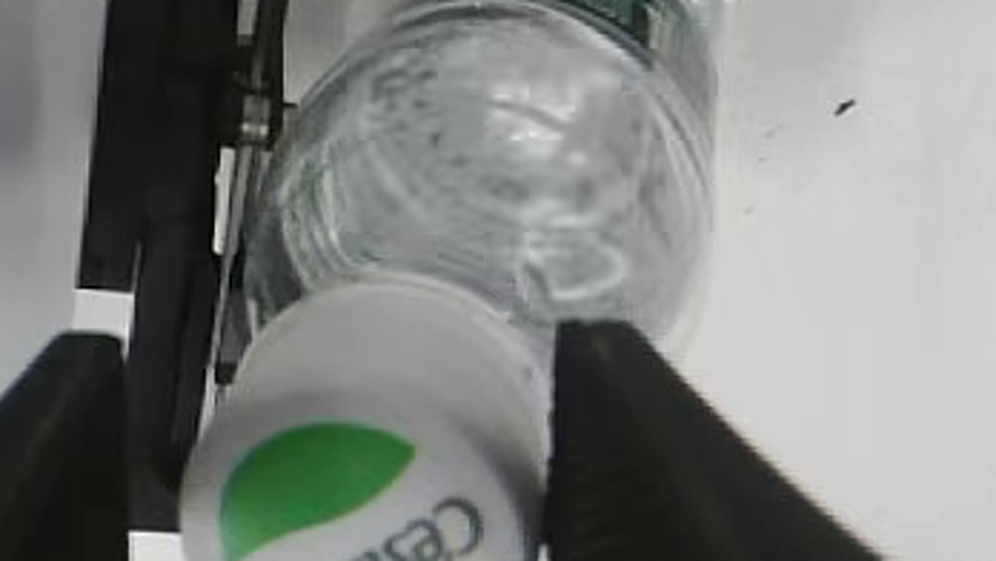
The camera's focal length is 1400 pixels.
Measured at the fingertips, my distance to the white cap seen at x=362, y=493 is 0.4 in.
